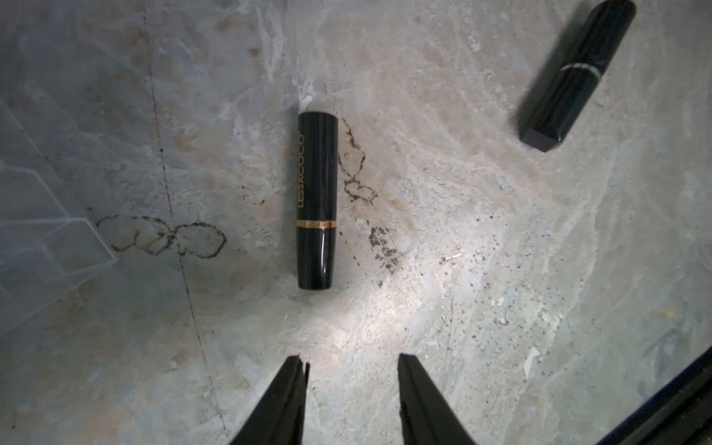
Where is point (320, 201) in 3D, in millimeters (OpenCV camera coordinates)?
(-15, -11, 117)

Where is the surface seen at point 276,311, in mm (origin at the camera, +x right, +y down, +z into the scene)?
(-41, 44, 138)

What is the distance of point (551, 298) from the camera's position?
0.16 m

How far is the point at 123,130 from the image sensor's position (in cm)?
12.0

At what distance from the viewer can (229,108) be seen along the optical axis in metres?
0.13

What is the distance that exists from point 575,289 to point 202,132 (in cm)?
24.1

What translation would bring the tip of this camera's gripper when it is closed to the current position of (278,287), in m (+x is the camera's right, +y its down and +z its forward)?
(-0.040, -0.019, 0.042)

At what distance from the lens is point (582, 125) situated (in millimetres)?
155

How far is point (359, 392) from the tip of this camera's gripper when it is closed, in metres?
0.07

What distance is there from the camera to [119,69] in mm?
118

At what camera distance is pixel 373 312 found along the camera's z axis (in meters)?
0.15

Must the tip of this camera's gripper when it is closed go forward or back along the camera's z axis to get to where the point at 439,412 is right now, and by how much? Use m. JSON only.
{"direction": "back", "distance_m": 0.030}

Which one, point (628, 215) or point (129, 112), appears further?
point (628, 215)

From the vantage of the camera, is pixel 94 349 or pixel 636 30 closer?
pixel 94 349

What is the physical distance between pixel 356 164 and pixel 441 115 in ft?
0.18

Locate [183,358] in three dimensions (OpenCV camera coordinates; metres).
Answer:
(-0.090, 0.066, 0.133)

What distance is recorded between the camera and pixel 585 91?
133 mm

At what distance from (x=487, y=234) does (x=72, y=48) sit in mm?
229

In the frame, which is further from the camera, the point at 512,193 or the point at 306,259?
the point at 512,193

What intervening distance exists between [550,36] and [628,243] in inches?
5.33

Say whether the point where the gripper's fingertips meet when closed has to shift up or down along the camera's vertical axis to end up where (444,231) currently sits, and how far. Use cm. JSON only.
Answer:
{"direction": "up", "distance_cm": 4.7}

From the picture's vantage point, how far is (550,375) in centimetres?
16.8

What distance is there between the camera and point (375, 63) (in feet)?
0.44

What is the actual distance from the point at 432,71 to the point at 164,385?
0.22 meters

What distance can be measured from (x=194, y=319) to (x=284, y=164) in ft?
0.30
